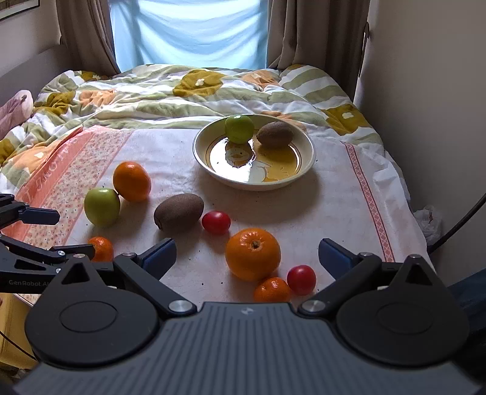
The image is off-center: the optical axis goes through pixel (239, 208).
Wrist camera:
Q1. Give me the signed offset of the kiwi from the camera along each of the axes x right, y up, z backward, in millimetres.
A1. (-79, -31, -260)

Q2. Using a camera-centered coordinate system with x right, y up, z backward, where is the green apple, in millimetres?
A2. (-187, -31, -251)

